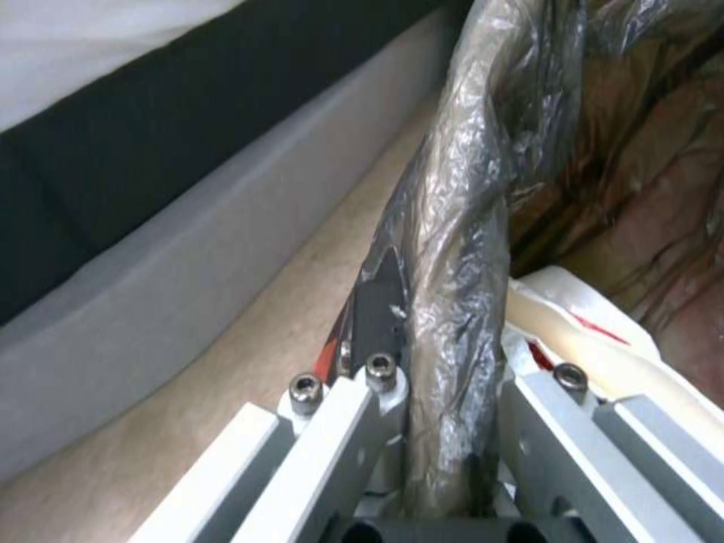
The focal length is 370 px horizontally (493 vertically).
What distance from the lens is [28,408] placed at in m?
0.44

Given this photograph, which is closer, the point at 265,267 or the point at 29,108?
the point at 29,108

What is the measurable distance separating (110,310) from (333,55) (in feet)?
1.36

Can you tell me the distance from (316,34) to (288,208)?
20.6cm

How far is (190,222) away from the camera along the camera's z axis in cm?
47.9

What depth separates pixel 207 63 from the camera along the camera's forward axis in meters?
0.42

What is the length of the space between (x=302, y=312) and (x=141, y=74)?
0.34 metres

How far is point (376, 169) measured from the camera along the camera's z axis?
0.77 meters

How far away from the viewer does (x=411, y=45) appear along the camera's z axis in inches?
28.53

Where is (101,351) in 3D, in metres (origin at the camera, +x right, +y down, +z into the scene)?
(-0.331, 0.073, 0.464)

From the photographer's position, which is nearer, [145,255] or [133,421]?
[145,255]

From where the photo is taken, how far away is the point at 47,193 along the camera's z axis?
1.173 feet

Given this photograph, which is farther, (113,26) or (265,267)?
(265,267)

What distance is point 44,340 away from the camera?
16.05 inches

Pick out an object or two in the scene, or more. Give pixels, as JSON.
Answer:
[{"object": "crinkly dark plastic liner", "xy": [453, 227]}]

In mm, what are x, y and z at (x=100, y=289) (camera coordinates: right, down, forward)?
(-305, 13, 427)

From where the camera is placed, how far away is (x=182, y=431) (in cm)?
54.8

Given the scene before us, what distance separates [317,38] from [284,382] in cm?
38.7
